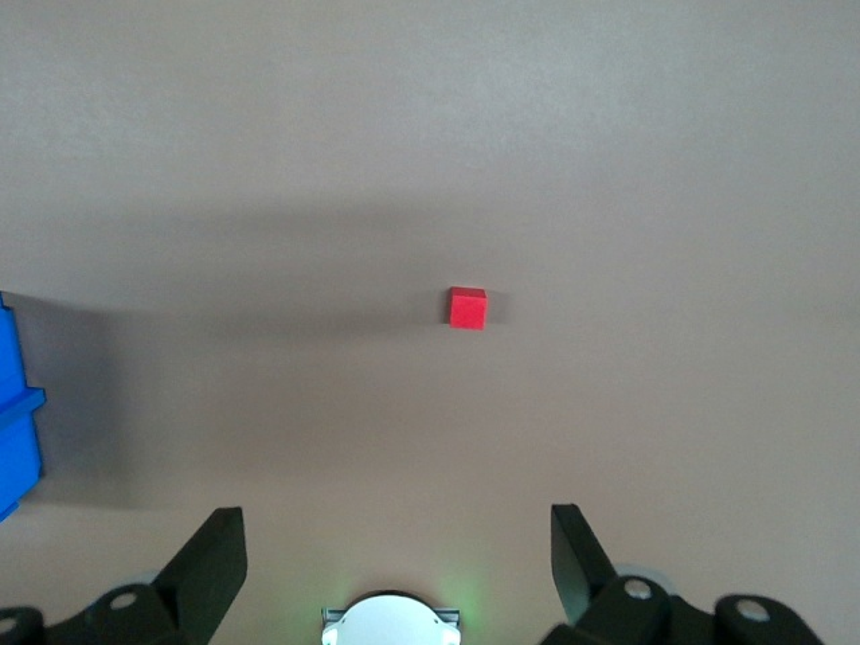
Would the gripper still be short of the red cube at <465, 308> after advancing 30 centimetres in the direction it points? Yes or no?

yes

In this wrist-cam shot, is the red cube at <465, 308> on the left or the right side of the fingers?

right

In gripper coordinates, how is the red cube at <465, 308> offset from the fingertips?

4.7 centimetres to the right, 3.3 centimetres up and 37.1 centimetres forward

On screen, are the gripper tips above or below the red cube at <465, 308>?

below

